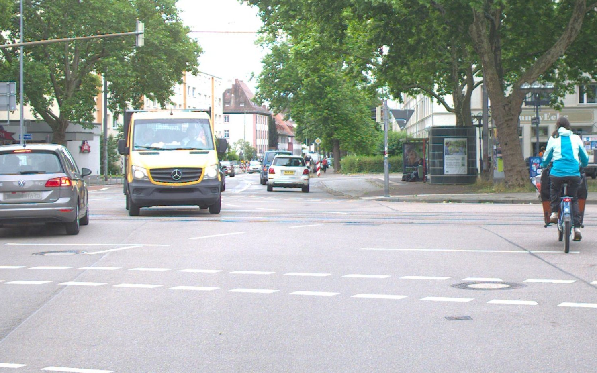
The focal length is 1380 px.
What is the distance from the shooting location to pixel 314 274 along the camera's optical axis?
53.4ft

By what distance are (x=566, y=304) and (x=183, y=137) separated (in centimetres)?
1956

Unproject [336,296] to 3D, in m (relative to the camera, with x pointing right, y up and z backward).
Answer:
(0.38, -1.11, -13.93)

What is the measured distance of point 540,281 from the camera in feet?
49.6

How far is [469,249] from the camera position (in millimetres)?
19314

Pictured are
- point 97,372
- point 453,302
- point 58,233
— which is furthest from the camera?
point 58,233

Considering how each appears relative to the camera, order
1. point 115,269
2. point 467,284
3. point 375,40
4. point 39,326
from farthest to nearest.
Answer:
point 375,40 > point 115,269 > point 467,284 > point 39,326

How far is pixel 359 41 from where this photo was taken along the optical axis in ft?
244

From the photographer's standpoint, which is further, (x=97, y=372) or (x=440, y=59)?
(x=440, y=59)

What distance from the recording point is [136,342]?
1091cm

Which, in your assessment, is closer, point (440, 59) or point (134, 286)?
point (134, 286)

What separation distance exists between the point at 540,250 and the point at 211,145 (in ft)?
39.5

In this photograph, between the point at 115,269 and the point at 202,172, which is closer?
the point at 115,269

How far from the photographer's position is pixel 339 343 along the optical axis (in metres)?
10.8

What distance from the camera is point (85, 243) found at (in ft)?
71.4

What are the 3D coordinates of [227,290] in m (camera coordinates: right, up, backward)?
(-0.75, -1.09, -14.59)

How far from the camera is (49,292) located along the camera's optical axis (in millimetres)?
14558

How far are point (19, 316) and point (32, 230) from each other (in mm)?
12953

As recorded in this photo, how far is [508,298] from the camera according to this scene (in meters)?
13.6

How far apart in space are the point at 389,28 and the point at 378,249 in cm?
4641

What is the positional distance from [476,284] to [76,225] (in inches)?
405

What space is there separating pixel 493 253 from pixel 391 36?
46919mm

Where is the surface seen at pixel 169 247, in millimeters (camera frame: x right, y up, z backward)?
(-1924, -902, -20613)
